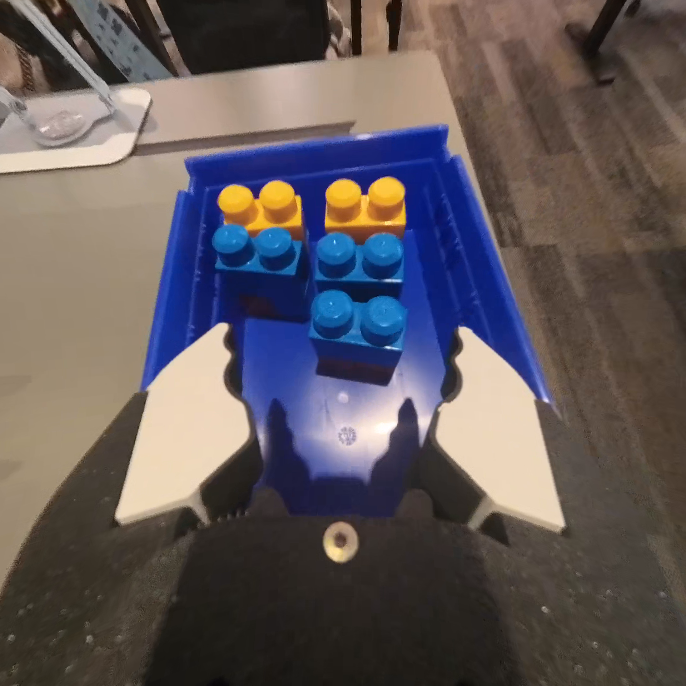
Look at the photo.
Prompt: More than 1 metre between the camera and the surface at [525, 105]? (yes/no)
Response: yes

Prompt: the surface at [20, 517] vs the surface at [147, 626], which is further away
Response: the surface at [20, 517]

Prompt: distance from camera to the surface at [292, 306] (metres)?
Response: 0.262 metres

